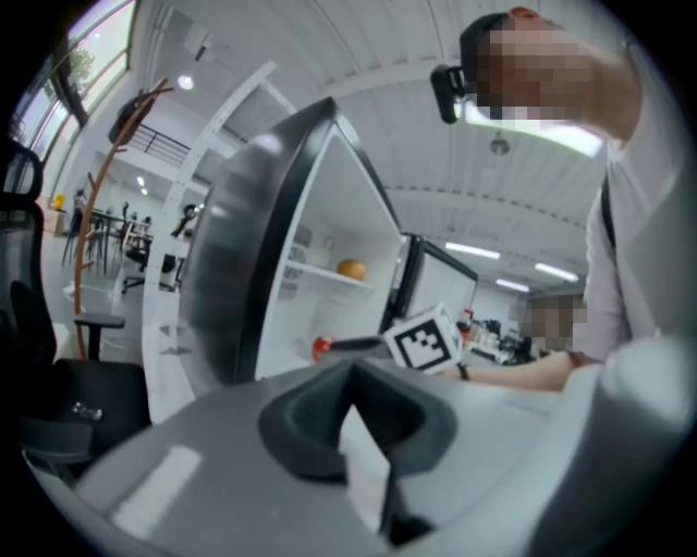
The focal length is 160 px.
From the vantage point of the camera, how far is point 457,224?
296.0 centimetres

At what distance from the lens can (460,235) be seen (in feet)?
10.983

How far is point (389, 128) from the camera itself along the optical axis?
1.467 meters

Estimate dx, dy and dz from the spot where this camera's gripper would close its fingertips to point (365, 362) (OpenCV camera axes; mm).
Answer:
(2, 2, -10)

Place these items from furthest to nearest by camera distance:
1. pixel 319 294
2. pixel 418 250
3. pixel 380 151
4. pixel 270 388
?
1. pixel 380 151
2. pixel 319 294
3. pixel 418 250
4. pixel 270 388

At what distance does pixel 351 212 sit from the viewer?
349 millimetres

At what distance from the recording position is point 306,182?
133mm

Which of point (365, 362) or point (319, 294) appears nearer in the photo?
point (365, 362)

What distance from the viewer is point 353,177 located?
0.735 ft

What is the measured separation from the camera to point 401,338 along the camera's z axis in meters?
0.170

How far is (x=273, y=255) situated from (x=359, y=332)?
0.397 metres

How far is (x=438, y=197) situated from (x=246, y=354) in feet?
9.854

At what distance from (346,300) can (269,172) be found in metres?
0.413

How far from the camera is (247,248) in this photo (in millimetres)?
124

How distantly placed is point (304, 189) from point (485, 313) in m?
6.570

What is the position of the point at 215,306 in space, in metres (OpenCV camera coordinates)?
(-0.141, 0.030, 0.143)

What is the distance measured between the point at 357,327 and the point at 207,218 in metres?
0.444

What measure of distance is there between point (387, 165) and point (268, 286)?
267.3 cm

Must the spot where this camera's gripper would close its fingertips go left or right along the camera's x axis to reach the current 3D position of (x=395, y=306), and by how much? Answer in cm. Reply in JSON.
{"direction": "right", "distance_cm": 12.1}

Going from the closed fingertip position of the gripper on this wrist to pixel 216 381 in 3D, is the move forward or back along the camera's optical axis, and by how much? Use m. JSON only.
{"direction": "forward", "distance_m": 0.021}

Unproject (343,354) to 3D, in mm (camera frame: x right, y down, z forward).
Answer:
(-9, 111, 224)

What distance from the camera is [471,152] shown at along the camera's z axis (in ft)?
4.416

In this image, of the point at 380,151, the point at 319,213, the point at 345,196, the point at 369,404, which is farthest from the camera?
the point at 380,151

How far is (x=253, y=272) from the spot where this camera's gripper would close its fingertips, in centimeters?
10.1

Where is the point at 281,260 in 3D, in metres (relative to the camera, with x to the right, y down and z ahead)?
(-0.058, -0.015, 0.133)

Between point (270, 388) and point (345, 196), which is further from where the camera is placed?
point (345, 196)

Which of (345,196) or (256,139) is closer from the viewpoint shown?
(256,139)
